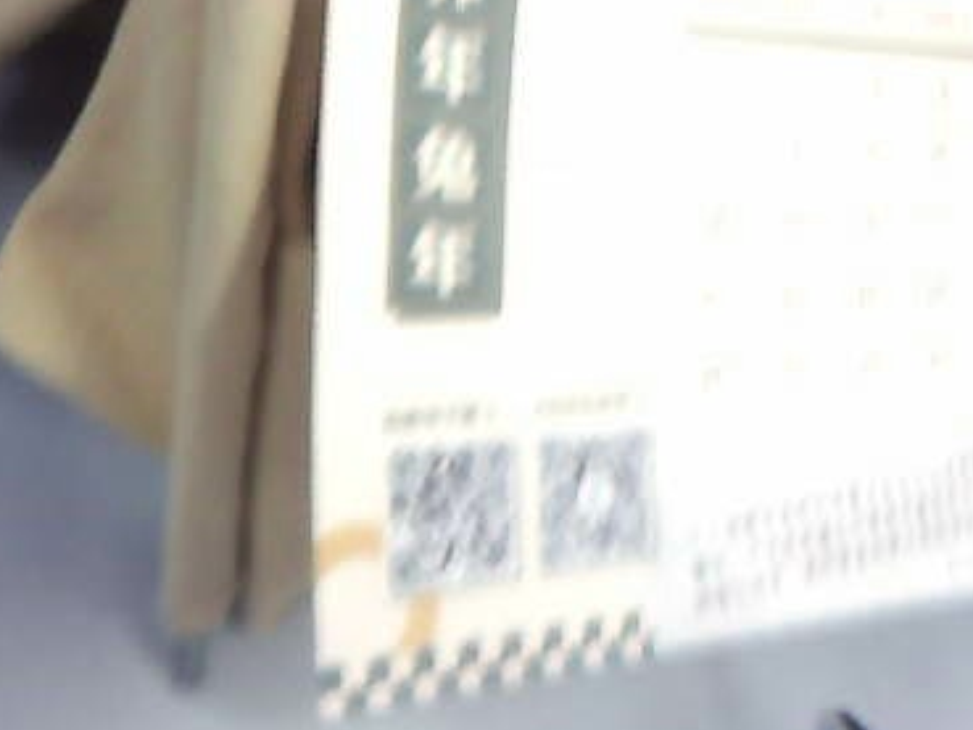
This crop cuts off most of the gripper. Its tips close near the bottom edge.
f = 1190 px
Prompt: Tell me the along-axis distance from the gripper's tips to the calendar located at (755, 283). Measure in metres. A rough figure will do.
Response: ~0.09 metres

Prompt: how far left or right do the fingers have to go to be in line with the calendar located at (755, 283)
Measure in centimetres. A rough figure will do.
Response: right: 4 centimetres

